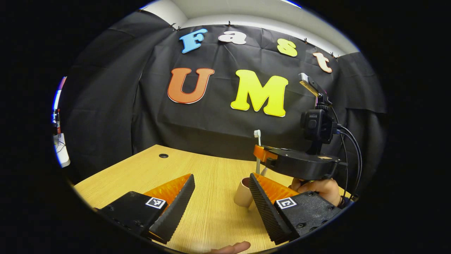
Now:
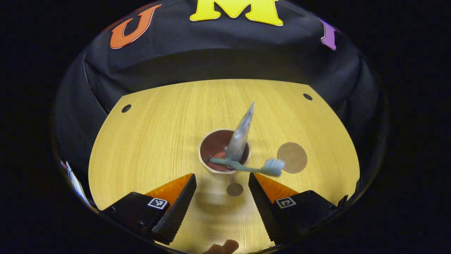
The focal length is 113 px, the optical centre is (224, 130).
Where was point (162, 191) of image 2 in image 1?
on the gripper
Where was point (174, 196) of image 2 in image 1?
on the gripper
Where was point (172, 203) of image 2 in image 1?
on the gripper
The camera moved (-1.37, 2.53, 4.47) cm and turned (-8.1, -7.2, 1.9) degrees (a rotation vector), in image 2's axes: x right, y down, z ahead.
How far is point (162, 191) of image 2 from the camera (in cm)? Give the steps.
Match in image 1: it moves with the camera, so can't triangulate
Depth by eye ≈ 8.7 cm
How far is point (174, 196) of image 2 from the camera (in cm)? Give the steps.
Match in image 1: it moves with the camera, so can't triangulate
Depth by eye ≈ 8.3 cm
